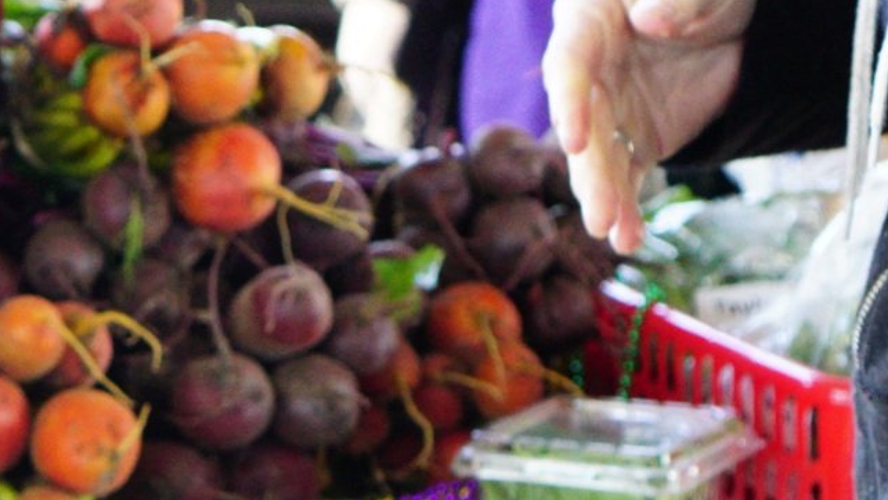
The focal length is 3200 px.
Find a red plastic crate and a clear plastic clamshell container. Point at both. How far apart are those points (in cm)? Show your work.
Red plastic crate: at (780, 418), depth ≈ 207.3 cm
Clear plastic clamshell container: at (605, 486), depth ≈ 194.3 cm
Gap in the image plane ≈ 13.7 cm
Depth gap = 207.3 − 194.3 = 13.0 cm
Total distance = √(gap in the image plane² + depth gap²) = √(13.7² + 13.0²) = 18.9 cm
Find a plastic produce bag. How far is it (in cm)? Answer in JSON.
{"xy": [829, 281], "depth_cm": 212.2}
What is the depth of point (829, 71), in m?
1.785
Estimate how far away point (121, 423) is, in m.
1.988
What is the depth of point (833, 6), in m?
1.764
